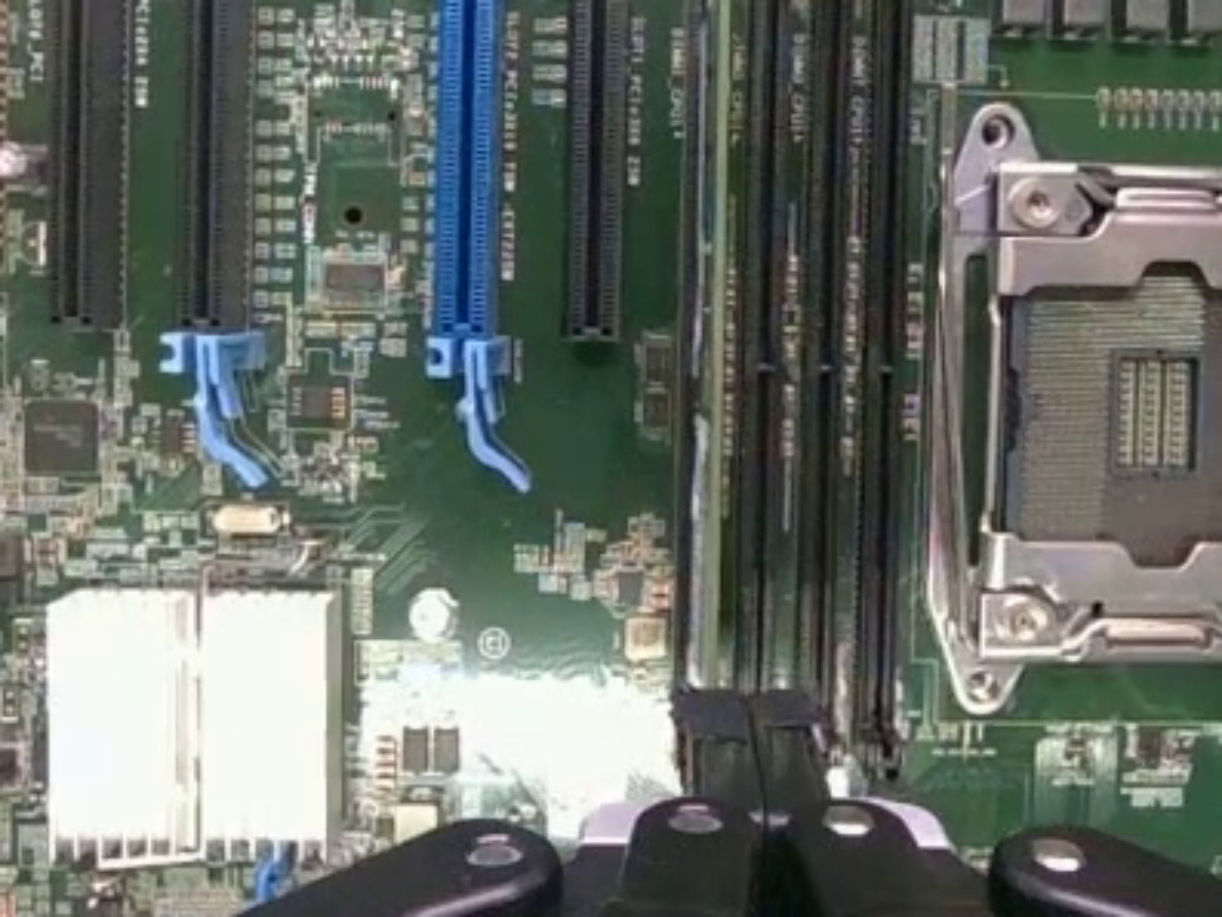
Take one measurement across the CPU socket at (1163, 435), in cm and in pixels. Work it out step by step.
Actual span ≈ 8.4 cm
Opposite edges: (1163, 167), (1163, 660)
Span in pixels = 660 − 167 = 493 px
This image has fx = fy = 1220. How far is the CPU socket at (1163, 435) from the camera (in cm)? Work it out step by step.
Depth = focal length × actual span / span in pixels = 1220 × 8.4 / 493 = 20.8 cm
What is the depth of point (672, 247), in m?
0.205
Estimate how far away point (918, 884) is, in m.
0.099
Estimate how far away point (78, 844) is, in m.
0.194
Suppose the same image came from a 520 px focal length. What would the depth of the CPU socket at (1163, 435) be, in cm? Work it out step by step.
Depth = focal length × actual span / span in pixels = 520 × 8.4 / 493 = 8.9 cm
